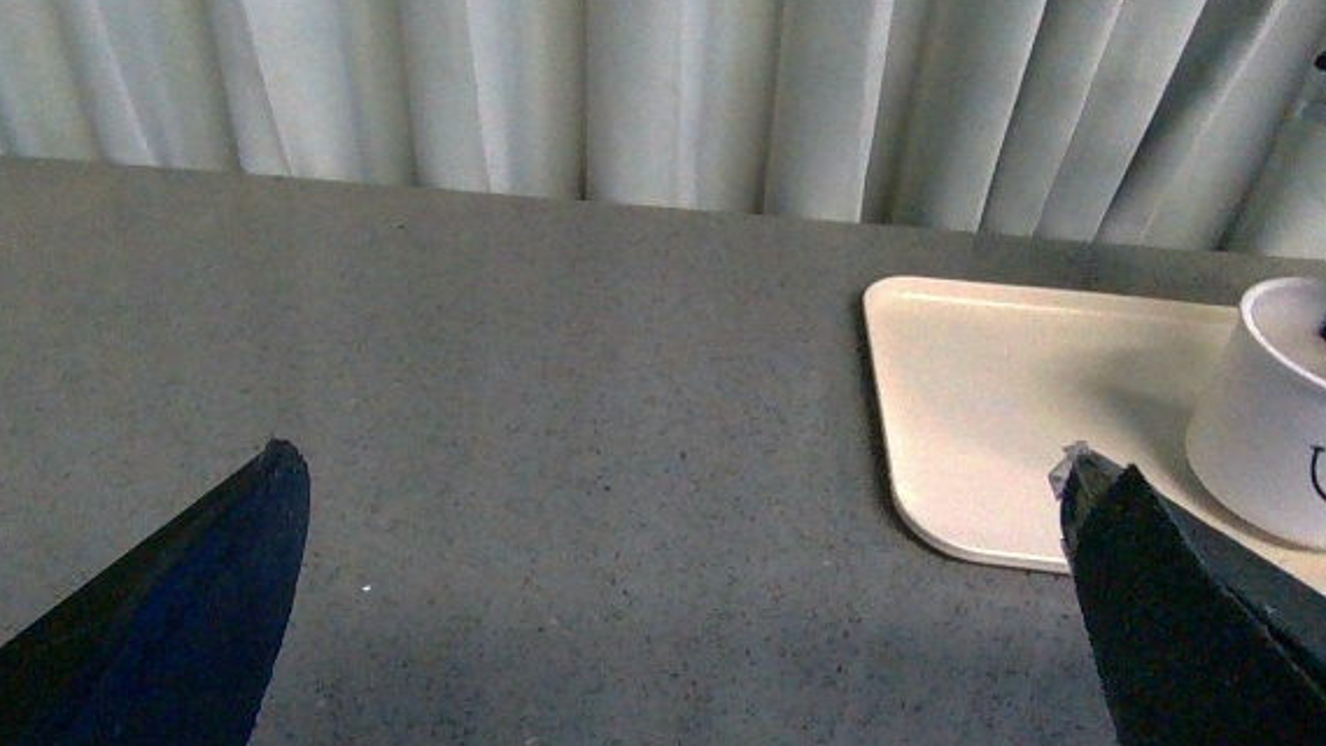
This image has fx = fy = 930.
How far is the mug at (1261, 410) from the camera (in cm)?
41.0
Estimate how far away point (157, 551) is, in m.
0.080
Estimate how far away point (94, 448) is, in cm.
45.3
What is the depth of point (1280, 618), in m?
0.073
